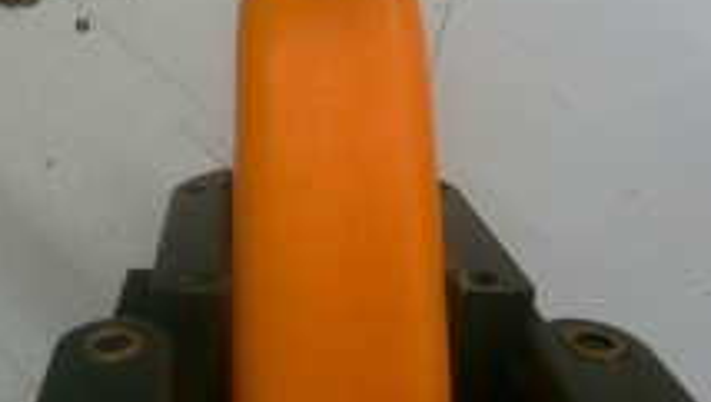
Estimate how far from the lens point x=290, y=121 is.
8.0 centimeters.
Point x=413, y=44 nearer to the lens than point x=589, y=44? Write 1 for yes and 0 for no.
1
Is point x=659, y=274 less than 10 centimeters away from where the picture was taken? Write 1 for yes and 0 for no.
0
